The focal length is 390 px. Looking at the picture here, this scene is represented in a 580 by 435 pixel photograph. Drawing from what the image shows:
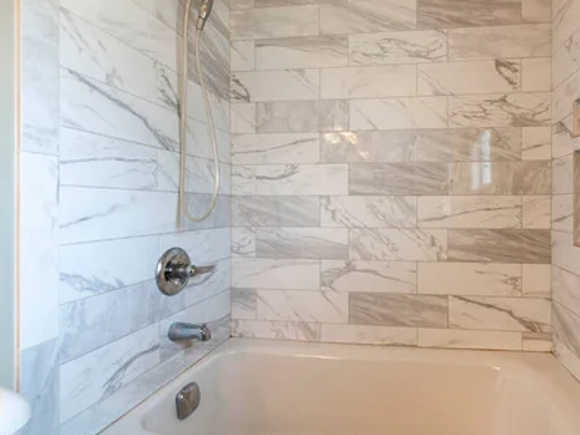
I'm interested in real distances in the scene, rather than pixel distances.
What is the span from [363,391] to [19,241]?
4.19ft

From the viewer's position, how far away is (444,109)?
156 centimetres

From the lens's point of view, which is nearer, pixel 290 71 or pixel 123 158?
pixel 123 158

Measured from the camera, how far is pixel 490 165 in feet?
4.98

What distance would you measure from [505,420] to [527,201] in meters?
0.83

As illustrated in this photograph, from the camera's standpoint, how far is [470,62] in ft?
4.99

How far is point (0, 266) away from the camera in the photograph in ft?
2.82

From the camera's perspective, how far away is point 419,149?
1597mm

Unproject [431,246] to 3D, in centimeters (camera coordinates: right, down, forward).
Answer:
(60, 12, 160)

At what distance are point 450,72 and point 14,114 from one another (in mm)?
1444

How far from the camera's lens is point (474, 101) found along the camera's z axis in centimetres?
152

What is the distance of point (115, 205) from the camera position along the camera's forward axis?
3.88 ft

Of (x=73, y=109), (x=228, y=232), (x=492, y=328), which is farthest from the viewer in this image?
(x=228, y=232)

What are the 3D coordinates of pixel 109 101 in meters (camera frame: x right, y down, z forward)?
(-0.48, -0.32, 1.15)

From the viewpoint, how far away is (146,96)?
4.27 ft

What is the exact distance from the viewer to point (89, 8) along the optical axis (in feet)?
3.54

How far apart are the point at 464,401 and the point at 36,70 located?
66.4 inches

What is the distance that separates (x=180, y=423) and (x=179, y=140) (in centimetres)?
95

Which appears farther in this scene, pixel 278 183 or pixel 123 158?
pixel 278 183

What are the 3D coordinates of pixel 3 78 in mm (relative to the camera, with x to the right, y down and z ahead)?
(-548, -273, 852)

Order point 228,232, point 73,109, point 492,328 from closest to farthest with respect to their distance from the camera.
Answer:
point 73,109 → point 492,328 → point 228,232

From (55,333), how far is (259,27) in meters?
1.44
